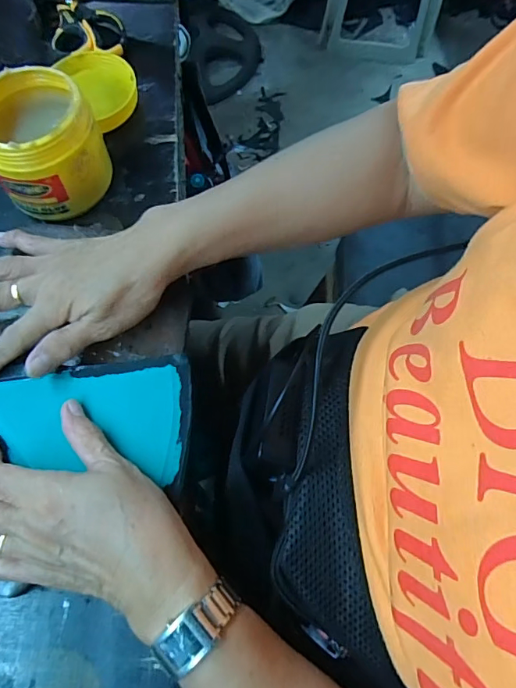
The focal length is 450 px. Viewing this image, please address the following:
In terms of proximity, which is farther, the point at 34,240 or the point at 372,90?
the point at 372,90

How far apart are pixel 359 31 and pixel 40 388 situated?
5.509ft

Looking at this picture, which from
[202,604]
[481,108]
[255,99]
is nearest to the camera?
[202,604]

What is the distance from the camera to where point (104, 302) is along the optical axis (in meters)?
0.29

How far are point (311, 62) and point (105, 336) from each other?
1.50 meters

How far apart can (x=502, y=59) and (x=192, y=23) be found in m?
1.53

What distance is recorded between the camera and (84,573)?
242mm

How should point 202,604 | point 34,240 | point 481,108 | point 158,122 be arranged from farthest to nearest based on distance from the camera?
point 158,122, point 34,240, point 481,108, point 202,604

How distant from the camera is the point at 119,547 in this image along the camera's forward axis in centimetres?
23.6

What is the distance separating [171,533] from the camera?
0.812 ft

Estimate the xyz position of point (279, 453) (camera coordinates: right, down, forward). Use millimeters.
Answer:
(12, 70, 296)

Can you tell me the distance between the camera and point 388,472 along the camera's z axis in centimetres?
24.3

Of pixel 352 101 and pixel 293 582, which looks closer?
pixel 293 582

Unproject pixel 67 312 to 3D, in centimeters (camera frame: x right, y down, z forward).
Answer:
(-13.2, -2.1, 30.0)

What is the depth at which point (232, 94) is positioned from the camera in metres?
1.41

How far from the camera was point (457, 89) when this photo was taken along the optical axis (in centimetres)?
27.3

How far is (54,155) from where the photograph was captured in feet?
1.07

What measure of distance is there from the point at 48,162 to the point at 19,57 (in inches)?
9.70

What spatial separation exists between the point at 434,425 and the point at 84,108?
0.33 meters

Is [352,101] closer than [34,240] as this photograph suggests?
No

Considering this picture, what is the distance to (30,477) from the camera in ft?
0.82

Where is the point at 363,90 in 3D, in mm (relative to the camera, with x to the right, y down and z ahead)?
(315, -778, 1426)

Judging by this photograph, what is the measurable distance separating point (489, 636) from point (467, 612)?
0.01m
